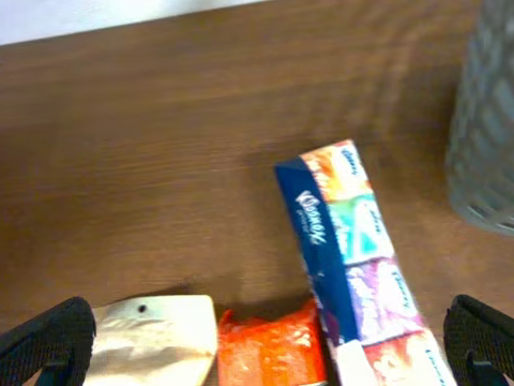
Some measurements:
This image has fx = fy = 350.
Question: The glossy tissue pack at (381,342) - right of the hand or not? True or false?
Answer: true

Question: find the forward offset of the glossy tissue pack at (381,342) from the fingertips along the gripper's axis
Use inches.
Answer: 3.8

